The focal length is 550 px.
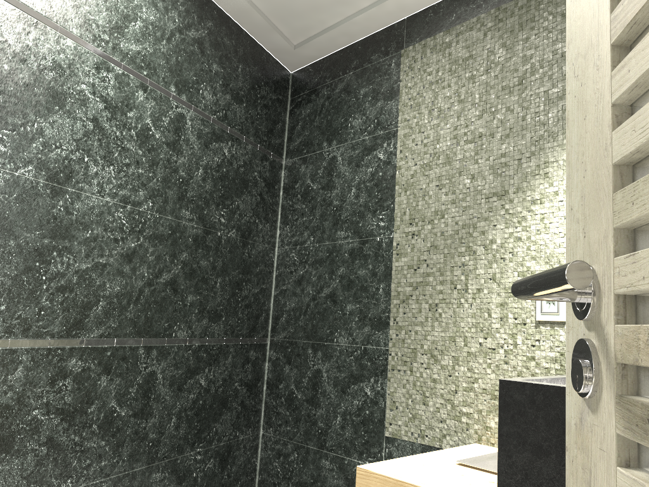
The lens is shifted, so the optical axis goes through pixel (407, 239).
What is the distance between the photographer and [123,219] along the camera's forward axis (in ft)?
7.53

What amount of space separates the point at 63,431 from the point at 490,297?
169 centimetres

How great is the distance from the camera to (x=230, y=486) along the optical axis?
3.00 metres

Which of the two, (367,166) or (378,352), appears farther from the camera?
(367,166)

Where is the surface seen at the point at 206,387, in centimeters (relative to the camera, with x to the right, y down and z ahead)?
(-102, 75, 281)

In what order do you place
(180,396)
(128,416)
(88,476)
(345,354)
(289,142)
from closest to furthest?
(88,476)
(128,416)
(180,396)
(345,354)
(289,142)

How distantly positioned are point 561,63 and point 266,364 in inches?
92.9

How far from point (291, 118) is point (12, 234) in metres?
1.97

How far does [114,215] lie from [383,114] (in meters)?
1.39

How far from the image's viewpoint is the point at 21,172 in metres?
1.87

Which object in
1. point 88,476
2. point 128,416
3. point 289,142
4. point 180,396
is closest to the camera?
point 88,476

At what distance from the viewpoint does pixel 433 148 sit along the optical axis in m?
2.65

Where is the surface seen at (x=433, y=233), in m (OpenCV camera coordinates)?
(0.12, -0.03, 2.57)

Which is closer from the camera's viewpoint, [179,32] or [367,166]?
[179,32]

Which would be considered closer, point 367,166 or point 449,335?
point 449,335

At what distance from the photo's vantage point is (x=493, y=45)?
2483 mm

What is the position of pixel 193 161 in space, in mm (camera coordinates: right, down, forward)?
(-1049, -382, 2717)

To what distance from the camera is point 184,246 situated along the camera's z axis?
2.65 m

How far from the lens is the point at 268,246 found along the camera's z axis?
337cm

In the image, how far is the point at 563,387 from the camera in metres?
1.37

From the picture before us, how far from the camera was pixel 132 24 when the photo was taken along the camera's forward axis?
92.4 inches

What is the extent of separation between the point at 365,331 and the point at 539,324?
0.99 metres

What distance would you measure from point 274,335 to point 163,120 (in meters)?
1.42
